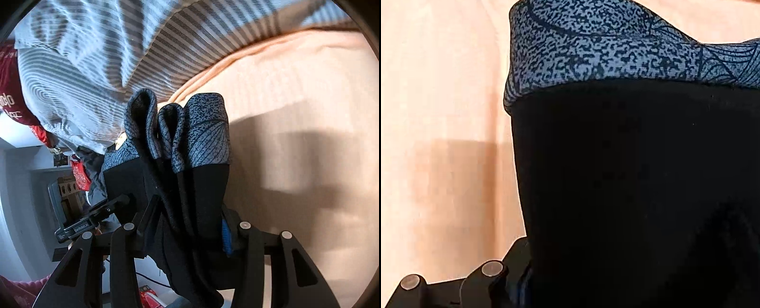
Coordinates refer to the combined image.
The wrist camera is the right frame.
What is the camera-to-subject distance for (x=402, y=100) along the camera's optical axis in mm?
208

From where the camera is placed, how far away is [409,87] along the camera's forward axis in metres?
0.210

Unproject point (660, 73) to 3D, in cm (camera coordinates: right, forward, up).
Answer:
(3.4, 10.9, 3.1)

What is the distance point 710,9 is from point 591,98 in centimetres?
21.7

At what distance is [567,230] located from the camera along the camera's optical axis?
0.104 m

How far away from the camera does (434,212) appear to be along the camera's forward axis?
203 mm

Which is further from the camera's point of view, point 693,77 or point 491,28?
point 491,28

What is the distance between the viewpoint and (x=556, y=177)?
0.107 meters

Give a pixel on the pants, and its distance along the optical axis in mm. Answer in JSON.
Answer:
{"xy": [712, 168], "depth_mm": 112}

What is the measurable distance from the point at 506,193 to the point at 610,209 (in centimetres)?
12.9

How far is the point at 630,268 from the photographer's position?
0.103 meters

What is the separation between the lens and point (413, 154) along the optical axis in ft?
0.669

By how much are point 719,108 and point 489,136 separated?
0.538 ft

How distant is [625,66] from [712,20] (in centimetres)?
19.5

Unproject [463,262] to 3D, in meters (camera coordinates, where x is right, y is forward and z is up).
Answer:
(-0.083, 0.203, -0.079)

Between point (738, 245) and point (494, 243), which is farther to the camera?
point (494, 243)

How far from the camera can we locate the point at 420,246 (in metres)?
0.196
